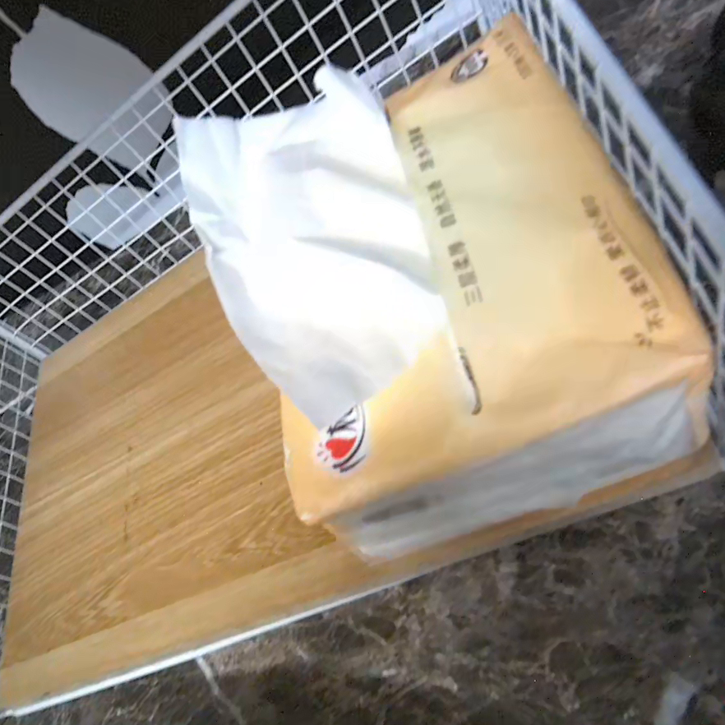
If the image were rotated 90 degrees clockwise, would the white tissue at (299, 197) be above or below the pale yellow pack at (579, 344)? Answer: Above.
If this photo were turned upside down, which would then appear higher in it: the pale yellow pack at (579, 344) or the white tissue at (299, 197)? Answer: The pale yellow pack.
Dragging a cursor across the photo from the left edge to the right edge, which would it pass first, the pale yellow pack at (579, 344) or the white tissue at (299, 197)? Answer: The white tissue.
